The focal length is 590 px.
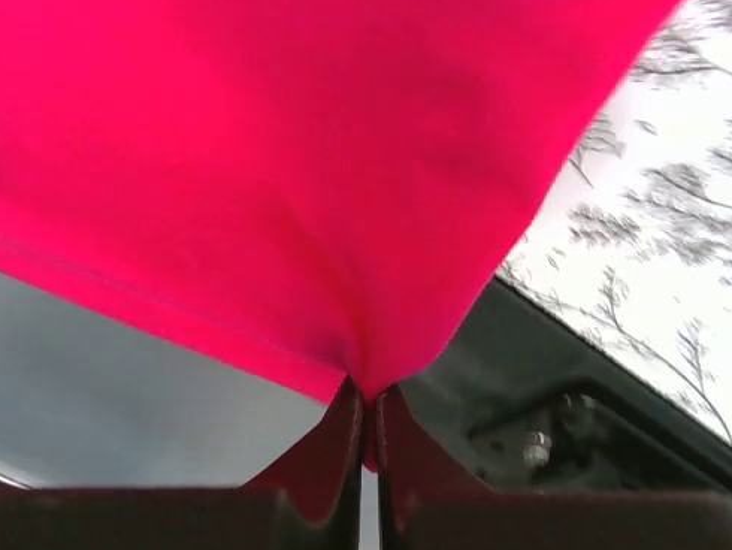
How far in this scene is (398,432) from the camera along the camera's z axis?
0.101 m

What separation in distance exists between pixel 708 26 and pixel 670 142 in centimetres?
2.7

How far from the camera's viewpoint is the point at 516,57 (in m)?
0.123

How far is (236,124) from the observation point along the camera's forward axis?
0.135 m

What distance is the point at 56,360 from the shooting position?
31.4 cm

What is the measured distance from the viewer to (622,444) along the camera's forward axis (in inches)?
9.23

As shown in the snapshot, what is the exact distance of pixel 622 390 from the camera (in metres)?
0.210

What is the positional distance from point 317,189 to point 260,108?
0.022 meters

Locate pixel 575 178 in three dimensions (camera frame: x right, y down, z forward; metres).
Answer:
(0.055, -0.025, 0.154)

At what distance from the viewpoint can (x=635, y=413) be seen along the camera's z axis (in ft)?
0.724

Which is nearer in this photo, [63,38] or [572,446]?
[63,38]

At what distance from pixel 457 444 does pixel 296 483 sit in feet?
0.648

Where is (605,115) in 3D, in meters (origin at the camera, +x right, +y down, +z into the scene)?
(0.057, -0.038, 0.140)

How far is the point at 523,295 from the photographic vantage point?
190 mm

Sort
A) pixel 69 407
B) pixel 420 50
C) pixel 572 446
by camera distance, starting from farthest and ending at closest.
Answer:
pixel 69 407, pixel 572 446, pixel 420 50

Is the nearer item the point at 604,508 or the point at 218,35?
the point at 604,508

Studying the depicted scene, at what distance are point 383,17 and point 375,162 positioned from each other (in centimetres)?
3.0

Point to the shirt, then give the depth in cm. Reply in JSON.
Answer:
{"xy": [272, 139], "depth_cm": 13.6}
